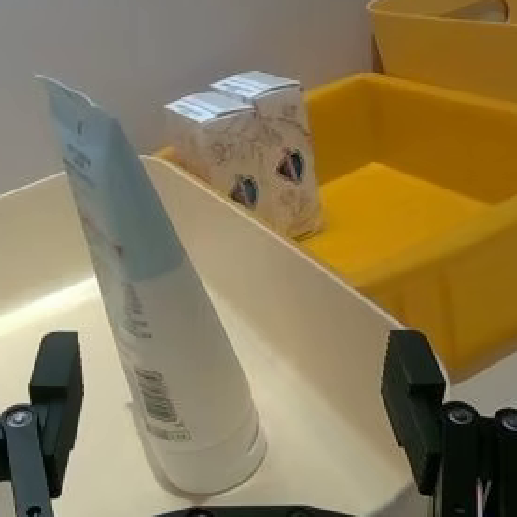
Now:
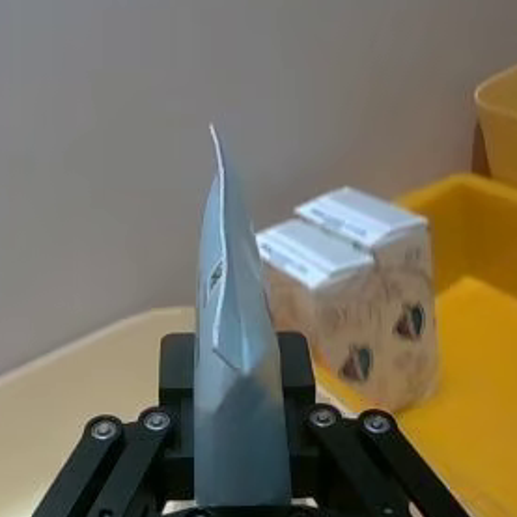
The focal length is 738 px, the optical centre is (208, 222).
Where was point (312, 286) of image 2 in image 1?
[201, 123]
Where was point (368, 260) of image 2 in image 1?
[249, 107]
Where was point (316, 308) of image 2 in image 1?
[205, 141]
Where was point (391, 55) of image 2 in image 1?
out of view
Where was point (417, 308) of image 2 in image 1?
[296, 155]
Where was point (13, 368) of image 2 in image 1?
out of view
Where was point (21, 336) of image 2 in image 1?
out of view
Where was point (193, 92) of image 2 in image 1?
out of view
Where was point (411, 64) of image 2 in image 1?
out of view
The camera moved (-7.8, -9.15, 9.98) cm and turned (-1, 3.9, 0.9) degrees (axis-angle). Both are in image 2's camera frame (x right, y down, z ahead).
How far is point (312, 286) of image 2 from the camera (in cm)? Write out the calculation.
Match in image 1: (201, 123)
Lens distortion: small
Corrected for the turn = (201, 123) rotated by (1, -3.9, -0.9) degrees = (149, 110)
Parallax in y = 110 - 286 = -176 px
Pixels from centre = 110 - 222 = -112 px
Depth = (focal length × move down - pixels from centre × move ahead) / parallax = (738 × (-9.15) - (-112) × 9.98) / (-176) = (-6752.7 - (-1117.76)) / (-176) = -5634.94 / (-176) = 32.0 cm
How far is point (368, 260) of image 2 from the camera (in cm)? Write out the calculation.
Match in image 1: (249, 107)
Lens distortion: small
Corrected for the turn = (249, 107) rotated by (1, -3.9, -0.9) degrees = (197, 94)
Parallax in x = 197 - 368 = -171 px
Pixels from centre = 197 - 208 = -11 px
Depth = (focal length × move right - pixels from centre × move ahead) / parallax = (738 × (-7.8) - (-11) × 9.98) / (-171) = (-5756.4 - (-109.78)) / (-171) = -5646.62 / (-171) = 33.0 cm
